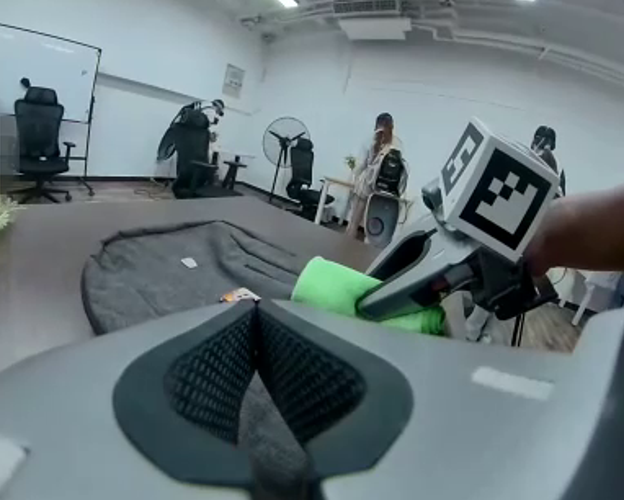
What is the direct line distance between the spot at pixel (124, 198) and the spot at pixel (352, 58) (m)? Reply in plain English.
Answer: I'd say 3.80 metres.
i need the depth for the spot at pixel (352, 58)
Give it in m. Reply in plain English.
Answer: Estimated at 3.09 metres.
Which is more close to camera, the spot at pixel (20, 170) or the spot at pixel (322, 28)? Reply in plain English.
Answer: The closer one is the spot at pixel (20, 170).
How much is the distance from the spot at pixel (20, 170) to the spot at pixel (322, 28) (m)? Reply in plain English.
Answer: approx 4.58 metres
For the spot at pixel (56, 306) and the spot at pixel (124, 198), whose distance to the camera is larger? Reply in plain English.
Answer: The farther one is the spot at pixel (124, 198).
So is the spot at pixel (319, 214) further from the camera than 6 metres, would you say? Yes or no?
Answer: No
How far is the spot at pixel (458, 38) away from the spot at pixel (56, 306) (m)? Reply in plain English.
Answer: About 3.75 metres, straight-line.
